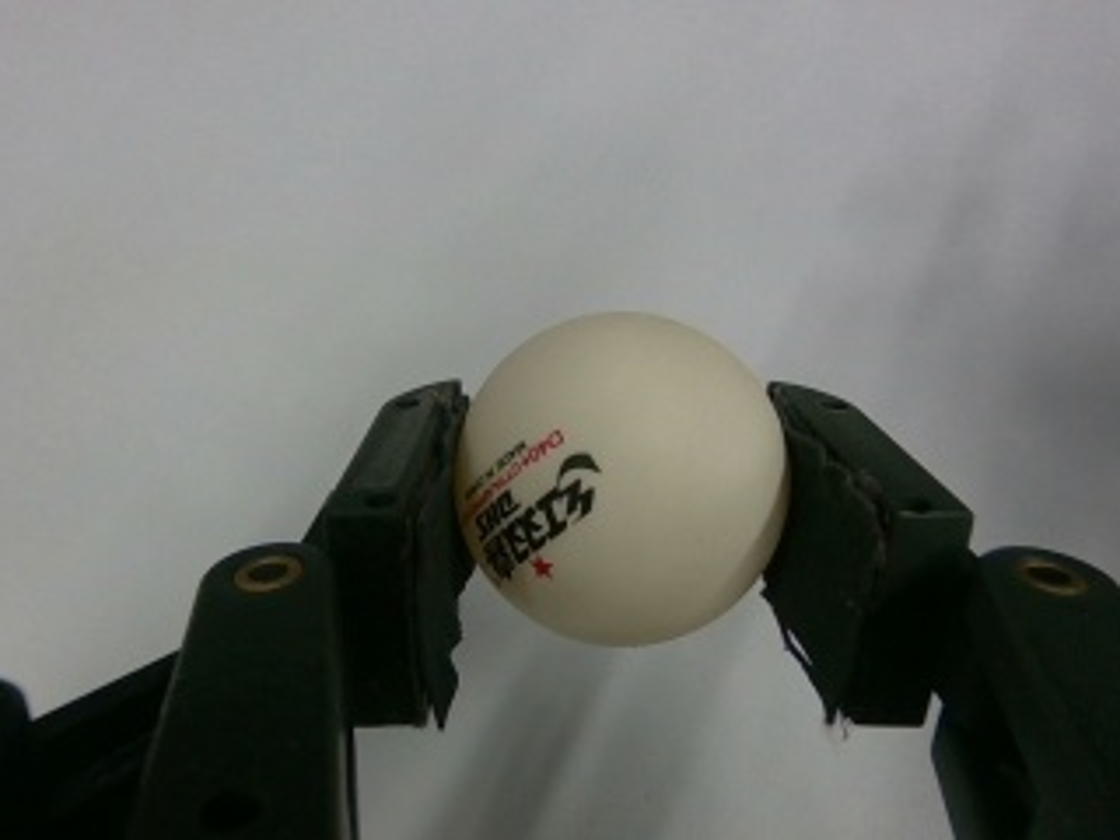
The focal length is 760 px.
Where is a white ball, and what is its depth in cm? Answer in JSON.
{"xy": [621, 467], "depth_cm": 6.5}
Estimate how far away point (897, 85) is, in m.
0.225
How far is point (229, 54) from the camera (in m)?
0.226
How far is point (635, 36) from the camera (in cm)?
23.2
